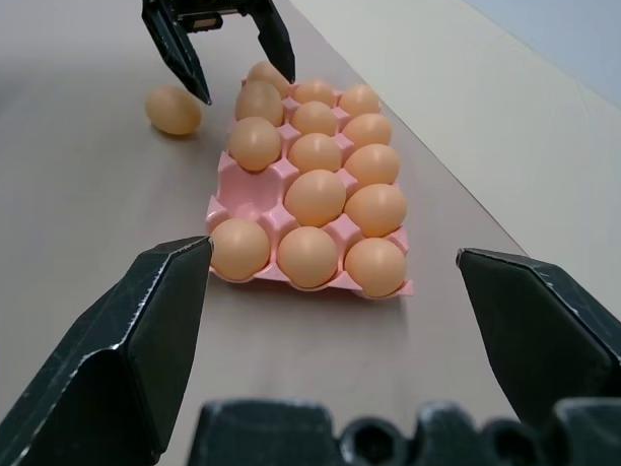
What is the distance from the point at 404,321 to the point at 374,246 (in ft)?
0.173

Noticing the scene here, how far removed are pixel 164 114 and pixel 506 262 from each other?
0.976 ft

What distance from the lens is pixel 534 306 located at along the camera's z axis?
0.239 ft

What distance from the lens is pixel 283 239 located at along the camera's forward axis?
24.3 centimetres

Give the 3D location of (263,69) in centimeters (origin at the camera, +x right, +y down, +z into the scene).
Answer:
(-4.1, -14.4, 35.1)

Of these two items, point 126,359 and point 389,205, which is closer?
point 126,359

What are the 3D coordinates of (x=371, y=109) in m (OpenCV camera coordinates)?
(0.057, -0.115, 0.371)

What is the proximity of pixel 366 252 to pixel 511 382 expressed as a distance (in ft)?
0.544

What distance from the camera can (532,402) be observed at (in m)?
0.074

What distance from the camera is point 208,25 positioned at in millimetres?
300

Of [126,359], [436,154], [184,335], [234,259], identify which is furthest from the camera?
[436,154]

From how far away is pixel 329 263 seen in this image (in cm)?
23.5

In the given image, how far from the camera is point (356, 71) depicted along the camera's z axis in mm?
487

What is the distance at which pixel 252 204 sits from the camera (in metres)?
0.286

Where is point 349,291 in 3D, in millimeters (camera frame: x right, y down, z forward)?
(26, 39, 267)

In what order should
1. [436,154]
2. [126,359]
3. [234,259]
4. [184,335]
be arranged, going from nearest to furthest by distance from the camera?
[126,359], [184,335], [234,259], [436,154]

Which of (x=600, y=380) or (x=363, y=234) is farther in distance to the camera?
(x=363, y=234)

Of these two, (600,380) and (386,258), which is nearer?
(600,380)

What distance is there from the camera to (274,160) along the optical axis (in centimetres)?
29.4

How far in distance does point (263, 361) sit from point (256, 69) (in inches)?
9.93

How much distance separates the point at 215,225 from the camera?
9.86 inches

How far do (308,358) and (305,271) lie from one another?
49 millimetres

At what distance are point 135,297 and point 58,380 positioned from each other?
0.016m
